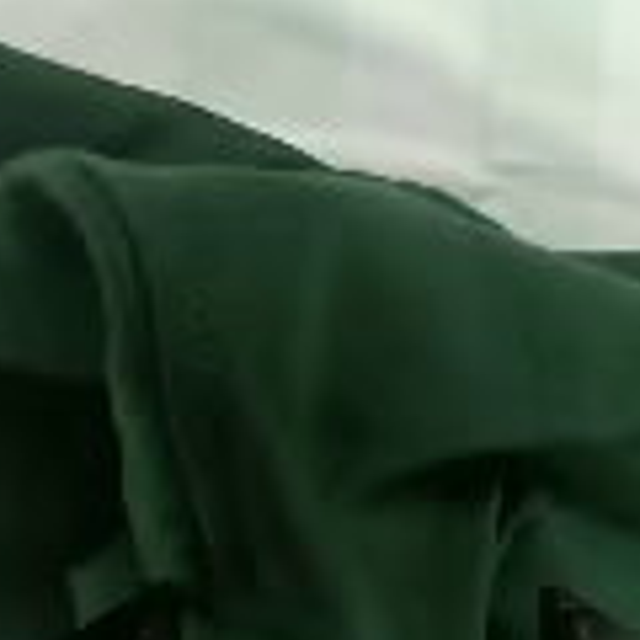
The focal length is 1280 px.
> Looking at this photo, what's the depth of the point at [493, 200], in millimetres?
Around 315 millimeters
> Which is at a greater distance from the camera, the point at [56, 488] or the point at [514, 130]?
The point at [514, 130]
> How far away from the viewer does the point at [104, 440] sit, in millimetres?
Around 251 millimeters
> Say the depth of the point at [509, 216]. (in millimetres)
Around 319 millimeters
